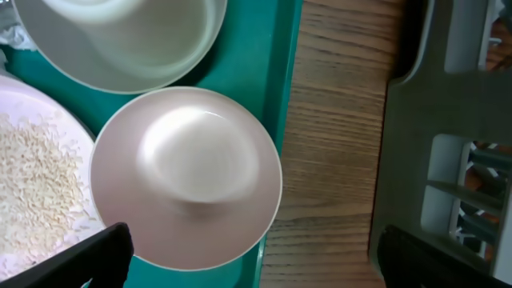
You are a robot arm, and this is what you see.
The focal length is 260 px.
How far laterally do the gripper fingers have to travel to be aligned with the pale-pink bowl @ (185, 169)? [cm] 5.5 left
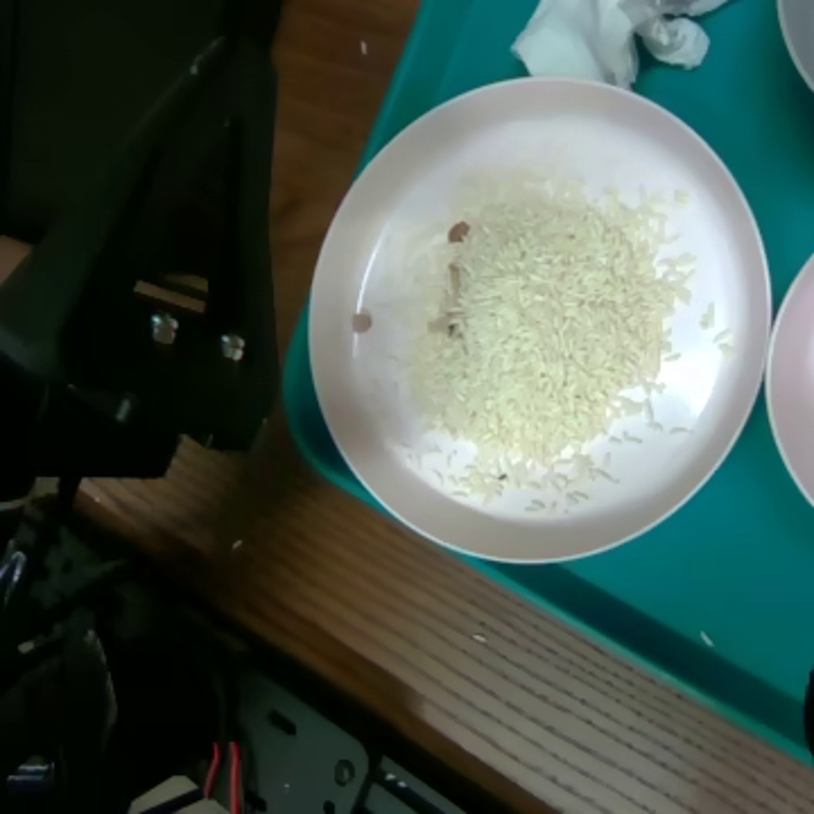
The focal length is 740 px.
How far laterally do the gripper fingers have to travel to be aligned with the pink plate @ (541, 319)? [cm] 3.2 right
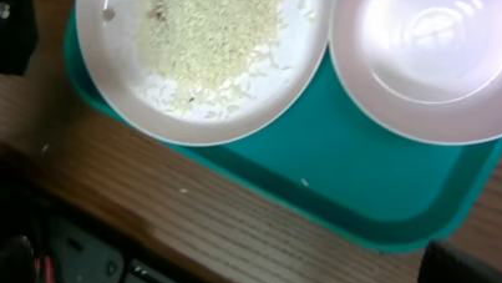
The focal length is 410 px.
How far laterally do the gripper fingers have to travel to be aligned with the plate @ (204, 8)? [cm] 1.5 left
